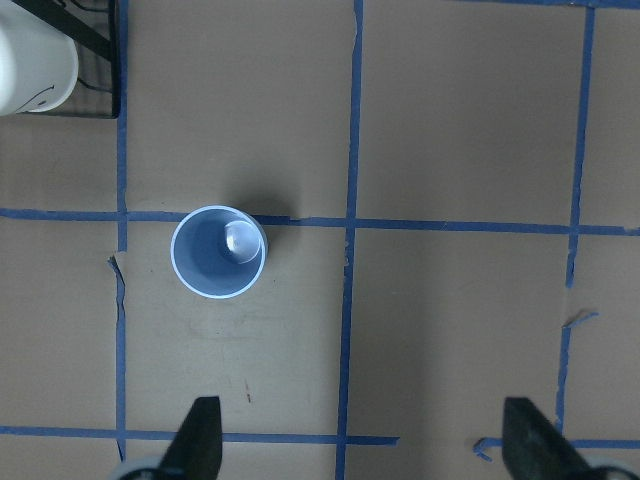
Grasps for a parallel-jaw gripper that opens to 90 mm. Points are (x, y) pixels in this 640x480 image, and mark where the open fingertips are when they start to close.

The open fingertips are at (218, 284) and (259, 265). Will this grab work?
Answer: No

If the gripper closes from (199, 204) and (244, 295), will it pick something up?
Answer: Yes

